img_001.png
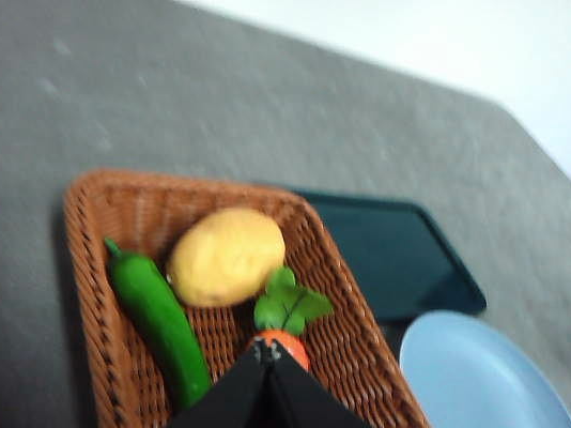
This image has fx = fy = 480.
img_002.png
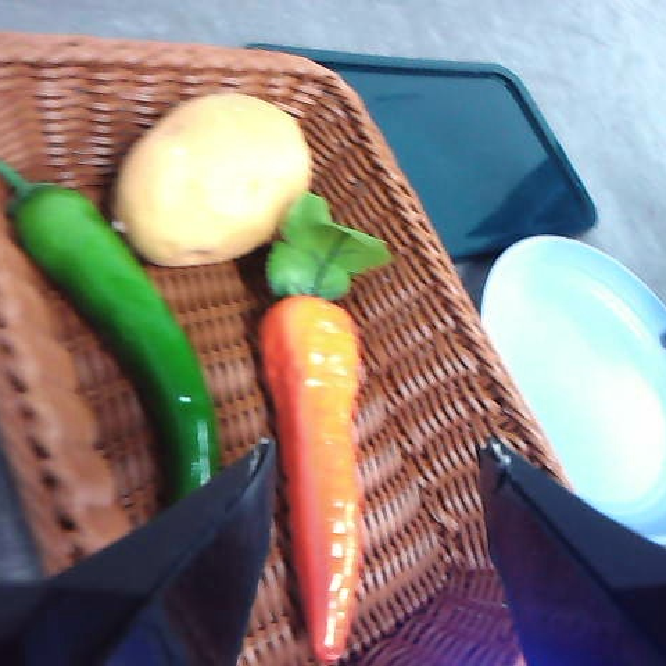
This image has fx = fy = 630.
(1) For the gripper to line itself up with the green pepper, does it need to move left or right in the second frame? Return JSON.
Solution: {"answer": "left"}
